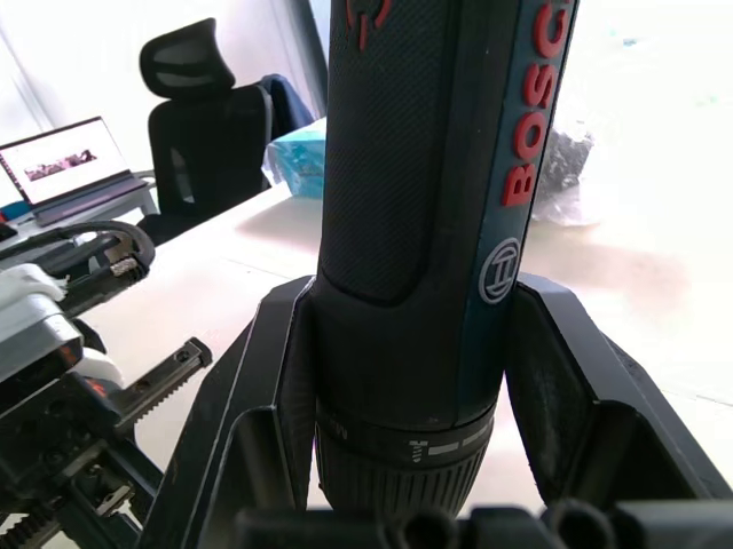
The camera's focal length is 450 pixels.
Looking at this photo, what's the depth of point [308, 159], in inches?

25.2 in

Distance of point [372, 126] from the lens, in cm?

6.3 cm

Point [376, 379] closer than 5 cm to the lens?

Nope

